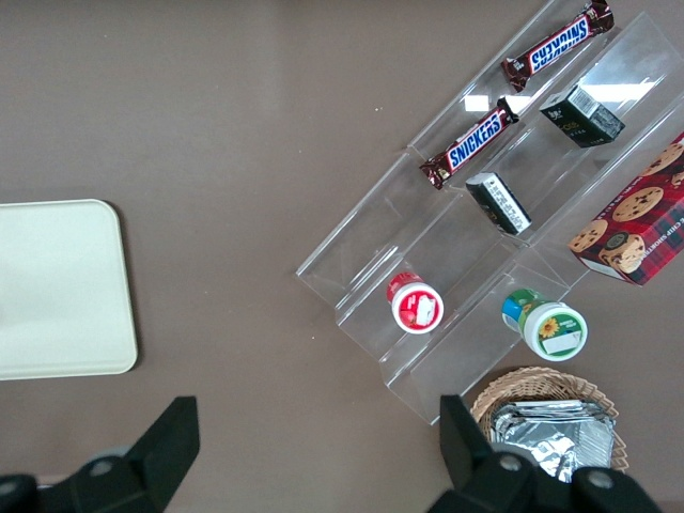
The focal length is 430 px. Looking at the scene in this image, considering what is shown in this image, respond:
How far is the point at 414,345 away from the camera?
0.542 metres

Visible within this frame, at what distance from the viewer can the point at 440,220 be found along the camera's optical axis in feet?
1.945

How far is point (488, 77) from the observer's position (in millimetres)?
562

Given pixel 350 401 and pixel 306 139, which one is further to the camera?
pixel 350 401

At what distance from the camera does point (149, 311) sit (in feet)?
2.057

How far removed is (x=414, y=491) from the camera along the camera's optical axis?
2.196ft

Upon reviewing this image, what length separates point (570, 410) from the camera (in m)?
0.579

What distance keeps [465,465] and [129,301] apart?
0.621m

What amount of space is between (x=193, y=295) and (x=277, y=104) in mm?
298

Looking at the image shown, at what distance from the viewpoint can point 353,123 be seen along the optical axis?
22.75 inches

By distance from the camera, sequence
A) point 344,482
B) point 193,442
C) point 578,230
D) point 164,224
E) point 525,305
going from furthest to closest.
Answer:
point 344,482 > point 164,224 > point 578,230 > point 525,305 > point 193,442

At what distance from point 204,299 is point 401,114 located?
0.385m

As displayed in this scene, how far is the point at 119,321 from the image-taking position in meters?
0.627

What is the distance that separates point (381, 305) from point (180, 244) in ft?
0.985

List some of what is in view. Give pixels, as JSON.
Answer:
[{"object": "cream tray", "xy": [52, 289]}]

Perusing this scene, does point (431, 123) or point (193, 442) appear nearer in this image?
point (193, 442)

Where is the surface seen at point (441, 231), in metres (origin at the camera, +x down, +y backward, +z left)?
(-0.031, -0.595, -0.131)

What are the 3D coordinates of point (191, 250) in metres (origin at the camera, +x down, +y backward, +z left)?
(-0.004, -0.612, 0.226)
